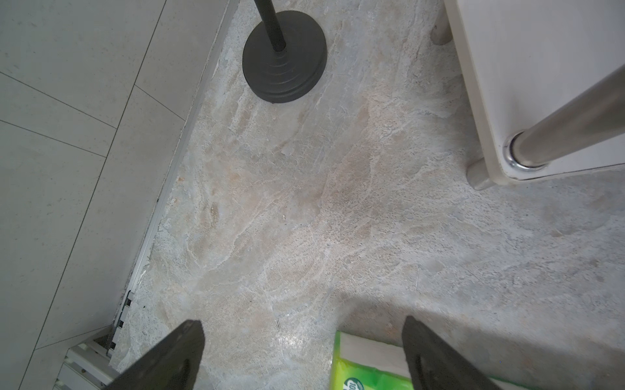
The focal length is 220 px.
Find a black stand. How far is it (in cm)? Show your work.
Position in the image: (283, 57)
Endpoints: (244, 45), (326, 63)
Apparent size = √((326 − 244)² + (63 − 45)²) = 84 px
Real size ≈ 11.2 cm
Depth = focal length × real size ÷ apparent size = 220 × 11.2 ÷ 84 = 29.3 cm
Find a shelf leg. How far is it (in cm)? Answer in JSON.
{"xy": [528, 144], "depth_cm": 14.7}
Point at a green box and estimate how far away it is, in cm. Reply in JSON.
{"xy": [366, 368], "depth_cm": 16.7}
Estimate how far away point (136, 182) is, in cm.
30.9
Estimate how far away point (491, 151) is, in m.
0.169
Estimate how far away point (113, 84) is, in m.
0.260
